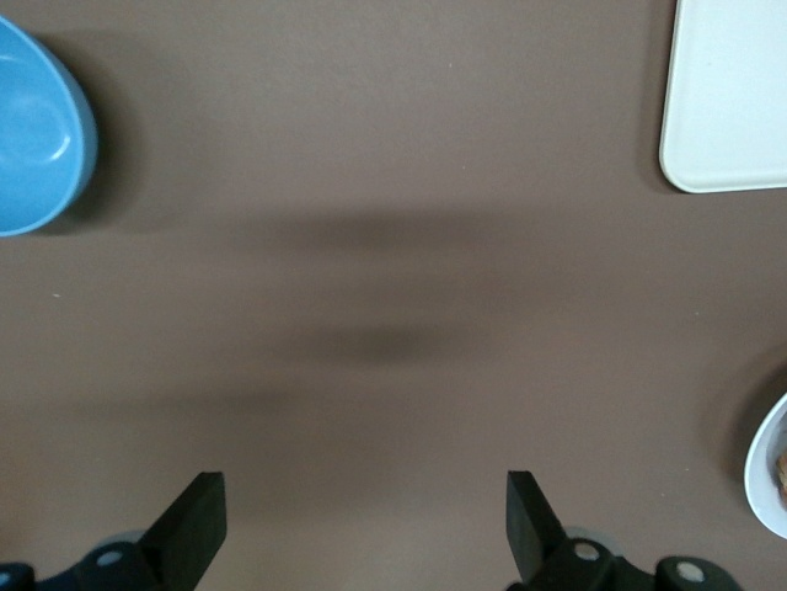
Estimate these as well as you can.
Along the line the hand is pointing, how far ahead of the fingertips does the blue bowl seen at <47, 123> lie, in m? Return JSON.
Answer: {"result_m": 0.165}
how much to nudge the hand left or right for the blue bowl seen at <47, 123>
(in m) Return JSON. Count right as positive.
Answer: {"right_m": -0.223}
Gripper vs the blue bowl seen at <47, 123> in the camera picture: move up or move down to point straight at it? Return JSON.
Answer: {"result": "up"}
